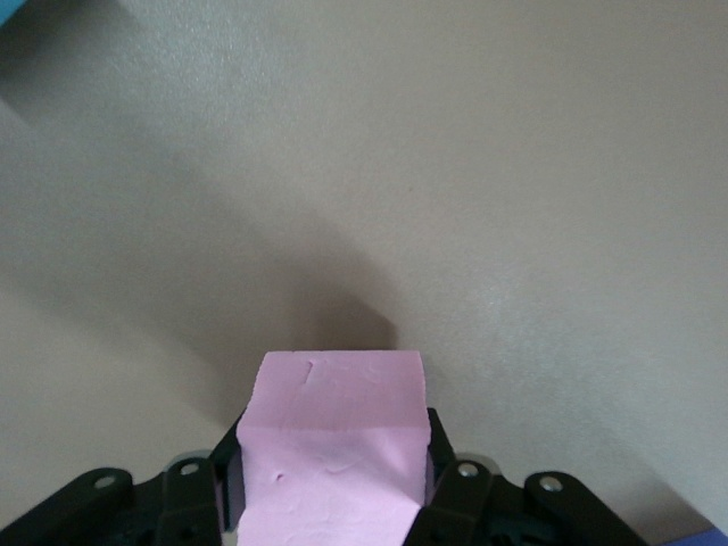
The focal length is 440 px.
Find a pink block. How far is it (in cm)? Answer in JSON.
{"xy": [334, 425], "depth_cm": 12.9}
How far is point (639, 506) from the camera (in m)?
0.219
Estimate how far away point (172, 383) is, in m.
0.199
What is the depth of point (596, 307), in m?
0.200
